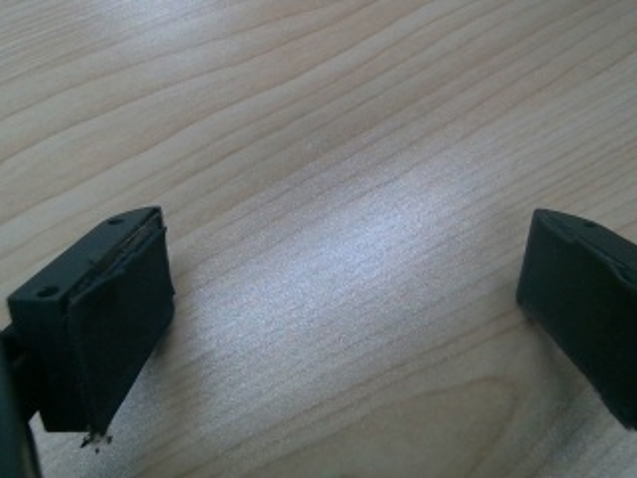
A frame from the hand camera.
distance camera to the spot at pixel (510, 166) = 12.2 cm.
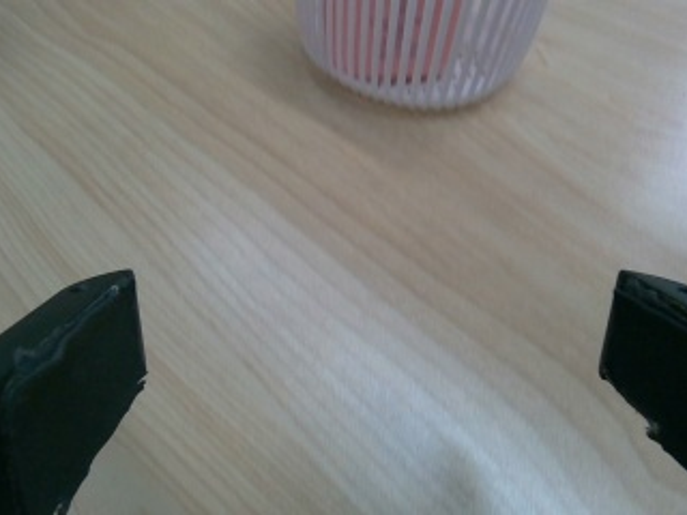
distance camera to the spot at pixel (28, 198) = 21.3 cm.
